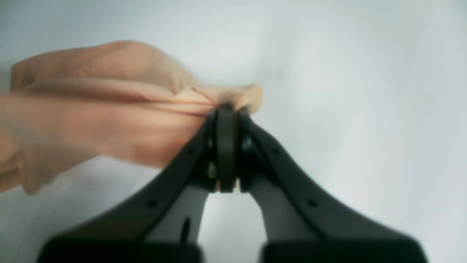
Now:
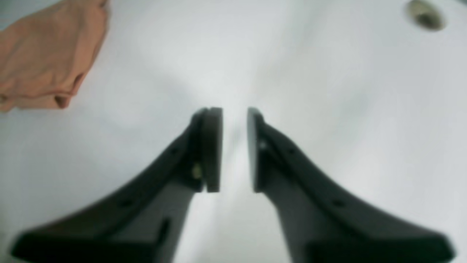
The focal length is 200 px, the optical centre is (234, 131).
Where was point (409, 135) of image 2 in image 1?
[389, 50]
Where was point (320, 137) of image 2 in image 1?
[311, 60]
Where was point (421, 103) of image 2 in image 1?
[396, 24]
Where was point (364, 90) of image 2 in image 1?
[345, 17]
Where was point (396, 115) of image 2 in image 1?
[376, 35]
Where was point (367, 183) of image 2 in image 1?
[358, 93]
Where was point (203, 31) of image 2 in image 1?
out of view
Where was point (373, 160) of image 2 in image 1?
[361, 74]
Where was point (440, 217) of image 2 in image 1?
[425, 114]
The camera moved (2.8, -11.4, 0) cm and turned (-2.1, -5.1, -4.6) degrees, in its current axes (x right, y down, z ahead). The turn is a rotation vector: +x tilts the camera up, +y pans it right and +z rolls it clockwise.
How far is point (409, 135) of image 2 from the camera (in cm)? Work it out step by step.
Match in image 1: (389, 50)
Lens distortion: small
Corrected for the turn = (389, 50) rotated by (2.1, 5.1, 4.6) degrees = (430, 49)
Disparity in y = 49 − 135 = -86 px
Pixels from centre = 49 − 131 = -82 px
Depth = (focal length × move down − pixels from centre × move ahead) ÷ disparity = (200 × (-11.4) − (-82) × 0) ÷ (-86) = (-2280 − 0) ÷ (-86) = -2280 ÷ (-86) = 26.5 cm
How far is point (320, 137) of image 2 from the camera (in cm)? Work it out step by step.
Match in image 1: (311, 60)
Lens distortion: small
Corrected for the turn = (311, 60) rotated by (2.1, 5.1, 4.6) degrees = (340, 56)
Disparity in y = 56 − 137 = -81 px
Pixels from centre = 56 − 131 = -75 px
Depth = (focal length × move down − pixels from centre × move ahead) ÷ disparity = (200 × (-11.4) − (-75) × 0) ÷ (-81) = (-2280 − 0) ÷ (-81) = -2280 ÷ (-81) = 28.1 cm
